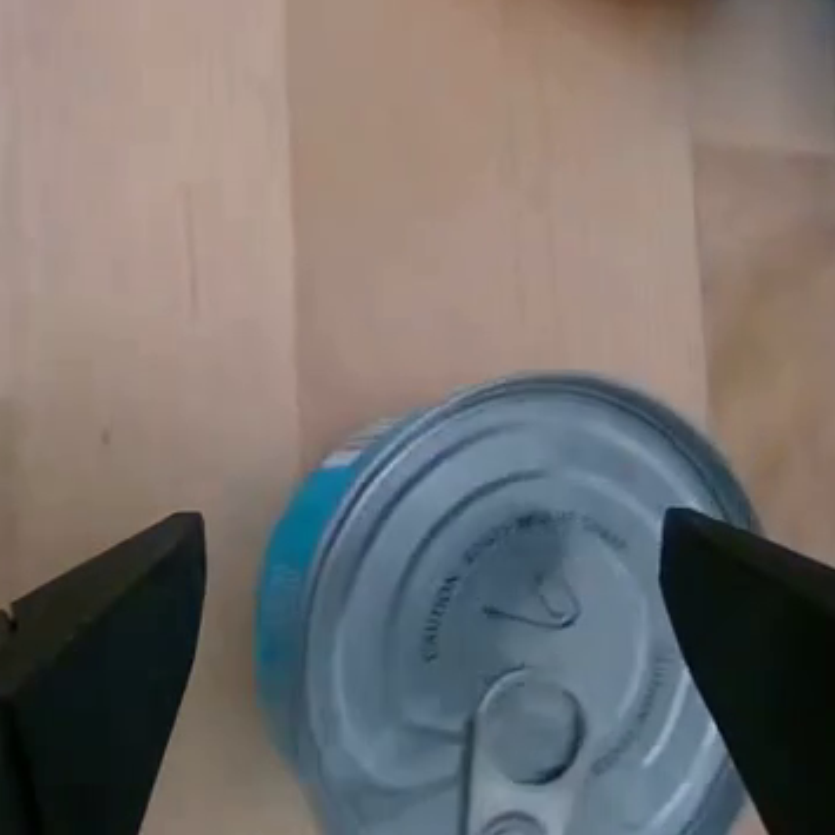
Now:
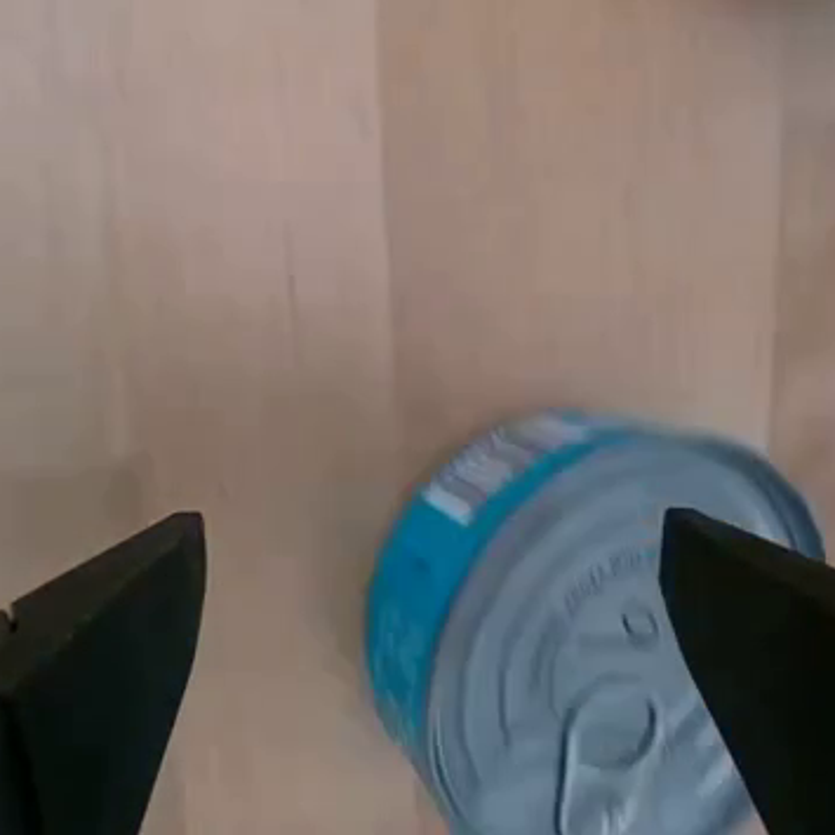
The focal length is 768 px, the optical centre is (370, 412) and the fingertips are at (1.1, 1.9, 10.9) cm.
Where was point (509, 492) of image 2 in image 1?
[398, 436]
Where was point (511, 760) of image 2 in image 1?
[401, 769]
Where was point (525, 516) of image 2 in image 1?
[414, 460]
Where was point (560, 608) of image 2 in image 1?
[459, 568]
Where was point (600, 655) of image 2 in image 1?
[510, 638]
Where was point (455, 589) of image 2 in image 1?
[330, 540]
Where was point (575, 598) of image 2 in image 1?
[475, 560]
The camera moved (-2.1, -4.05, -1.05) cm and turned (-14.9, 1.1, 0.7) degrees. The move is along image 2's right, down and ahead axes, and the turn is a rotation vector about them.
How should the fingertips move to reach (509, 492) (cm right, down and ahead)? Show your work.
Same point in image 1: (398, 436)
Lens distortion: small
Corrected for the turn = (398, 436) rotated by (14.9, -1.1, -0.7) degrees = (383, 233)
Disparity in y = 233 - 492 = -259 px
Pixels from centre = 233 - 412 = -179 px
Depth = (focal length * move down - pixels from centre * move ahead) / disparity = (768 * (-4.05) - (-179) * (-1.05)) / (-259) = (-3110.4 - 187.95) / (-259) = -3298.35 / (-259) = 12.7 cm
Right of the camera = (x - centre x) * depth / focal length = (509 - 370) * 12.7 / 768 = 2.3 cm
Down from the camera = (y - centre y) * depth / focal length = (492 - 412) * 12.7 / 768 = 1.3 cm
From the fingertips = (right, down, depth) - fingertips = (2.3, 1.3, 12.7) - (1.1, 1.9, 10.9) = (1.2, -0.6, 1.8) cm
Between the fingers? no
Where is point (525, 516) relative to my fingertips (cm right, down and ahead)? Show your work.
Same point in image 1: (414, 460)
Lens distortion: small
Corrected for the turn = (414, 460) rotated by (14.9, -1.1, -0.7) degrees = (399, 258)
Disparity in y = 258 - 516 = -258 px
Pixels from centre = 258 - 412 = -154 px
Depth = (focal length * move down - pixels from centre * move ahead) / disparity = (768 * (-4.05) - (-154) * (-1.05)) / (-258) = (-3110.4 - 161.7) / (-258) = -3272.1 / (-258) = 12.7 cm
Right of the camera = (x - centre x) * depth / focal length = (525 - 370) * 12.7 / 768 = 2.6 cm
Down from the camera = (y - centre y) * depth / focal length = (516 - 412) * 12.7 / 768 = 1.7 cm
From the fingertips = (right, down, depth) - fingertips = (2.6, 1.7, 12.7) - (1.1, 1.9, 10.9) = (1.5, -0.2, 1.8) cm
Between the fingers? no
